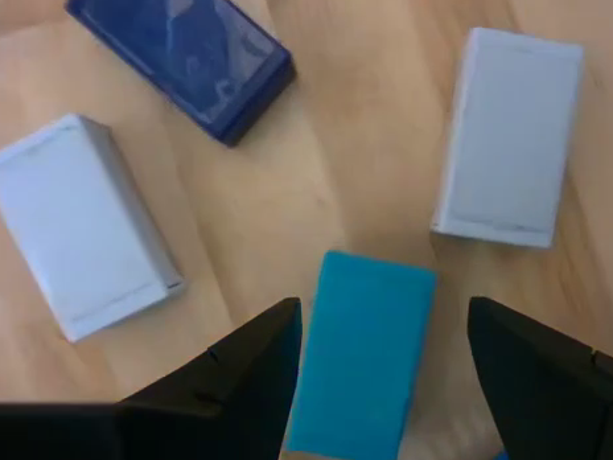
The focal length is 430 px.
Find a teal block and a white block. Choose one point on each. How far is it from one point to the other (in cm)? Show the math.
Teal block: pixel (373, 306), depth ≈ 12.7 cm
White block: pixel (522, 69), depth ≈ 12.6 cm
Gap across the image ≈ 8.3 cm
Depth gap = 12.7 − 12.6 = 0.1 cm
Distance = √(gap across the image² + depth gap²) = √(8.3² + 0.1²) = 8.3 cm
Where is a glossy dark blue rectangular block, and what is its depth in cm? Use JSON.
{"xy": [188, 37], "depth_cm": 12.5}
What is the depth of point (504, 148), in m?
0.126
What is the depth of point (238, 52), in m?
0.125
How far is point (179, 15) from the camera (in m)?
0.124
